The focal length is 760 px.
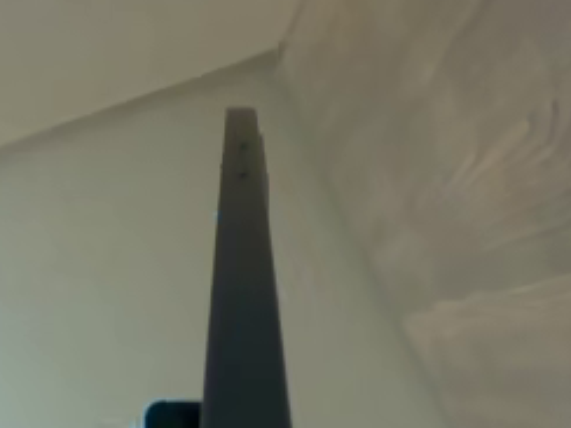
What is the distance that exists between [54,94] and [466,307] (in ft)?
1.73

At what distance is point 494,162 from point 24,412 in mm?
686

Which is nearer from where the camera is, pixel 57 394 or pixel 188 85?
pixel 57 394

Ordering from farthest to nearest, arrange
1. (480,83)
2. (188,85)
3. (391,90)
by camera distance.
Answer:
(188,85) > (391,90) > (480,83)

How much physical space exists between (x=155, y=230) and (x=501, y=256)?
0.50 meters

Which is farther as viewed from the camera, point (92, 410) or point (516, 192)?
point (92, 410)

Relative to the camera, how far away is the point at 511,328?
0.72 metres

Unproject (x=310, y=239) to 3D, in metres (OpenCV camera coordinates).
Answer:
(0.033, 0.036, 1.032)

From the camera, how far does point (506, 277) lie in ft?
2.26

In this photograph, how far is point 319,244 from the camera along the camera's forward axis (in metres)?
1.03

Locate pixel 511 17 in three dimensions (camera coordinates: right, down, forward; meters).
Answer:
(0.155, -0.134, 0.536)

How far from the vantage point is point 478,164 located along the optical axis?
25.80 inches

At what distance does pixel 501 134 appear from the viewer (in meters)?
0.60

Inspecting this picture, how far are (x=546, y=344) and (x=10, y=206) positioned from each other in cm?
69.5

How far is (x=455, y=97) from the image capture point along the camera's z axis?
64.8 centimetres

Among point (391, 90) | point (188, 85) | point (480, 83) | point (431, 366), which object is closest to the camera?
point (480, 83)

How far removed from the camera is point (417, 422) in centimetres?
101.1

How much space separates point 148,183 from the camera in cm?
102.4

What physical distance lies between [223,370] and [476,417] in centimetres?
87.4

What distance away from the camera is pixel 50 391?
977 mm

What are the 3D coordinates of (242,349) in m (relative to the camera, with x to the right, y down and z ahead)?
(-0.005, 0.017, 0.092)

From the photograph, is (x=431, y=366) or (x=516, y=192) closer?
(x=516, y=192)

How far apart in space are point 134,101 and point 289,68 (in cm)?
21.4
